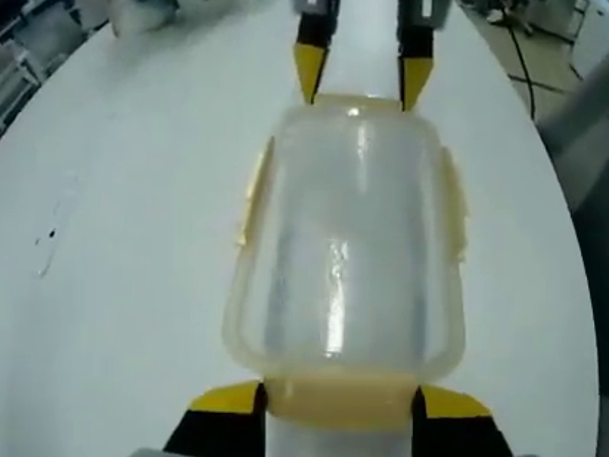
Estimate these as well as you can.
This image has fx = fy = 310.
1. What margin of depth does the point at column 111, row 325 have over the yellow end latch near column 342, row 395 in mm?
130 millimetres
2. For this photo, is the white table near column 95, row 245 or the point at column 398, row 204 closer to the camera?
the point at column 398, row 204
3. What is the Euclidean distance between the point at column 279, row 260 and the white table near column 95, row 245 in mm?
227 millimetres
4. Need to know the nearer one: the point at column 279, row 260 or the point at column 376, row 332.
the point at column 376, row 332
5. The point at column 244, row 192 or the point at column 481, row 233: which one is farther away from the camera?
the point at column 244, row 192
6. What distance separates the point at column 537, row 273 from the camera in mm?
208 millimetres
